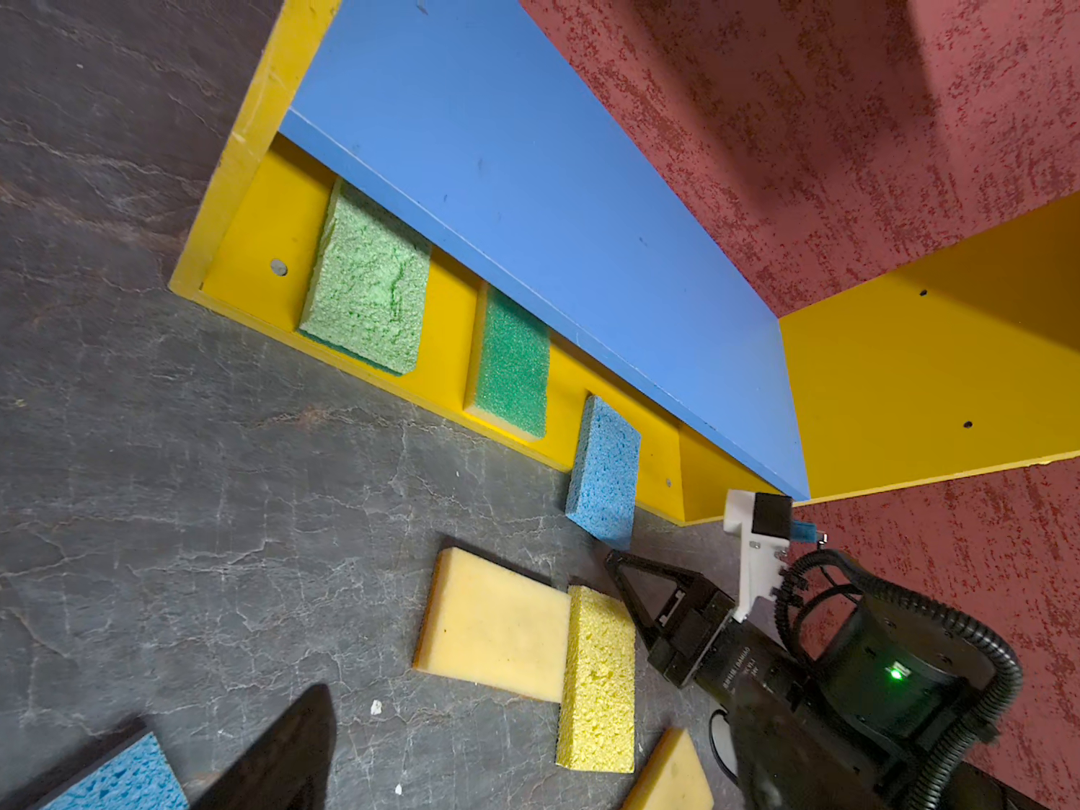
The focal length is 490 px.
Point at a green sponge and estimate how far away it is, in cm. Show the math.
Position in the image: (363, 310)
Edges: (314, 263), (424, 290)
Apparent size = sqrt((424 - 314)**2 + (290 - 263)**2) = 113 px
Real size ~ 7.2 cm
Depth = focal length * real size / apparent size = 490 * 7.2 / 113 = 31.2 cm
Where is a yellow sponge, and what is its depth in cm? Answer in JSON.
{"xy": [598, 682], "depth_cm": 38.4}
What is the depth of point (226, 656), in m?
0.234
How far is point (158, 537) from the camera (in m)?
0.228
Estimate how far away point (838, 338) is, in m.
0.496
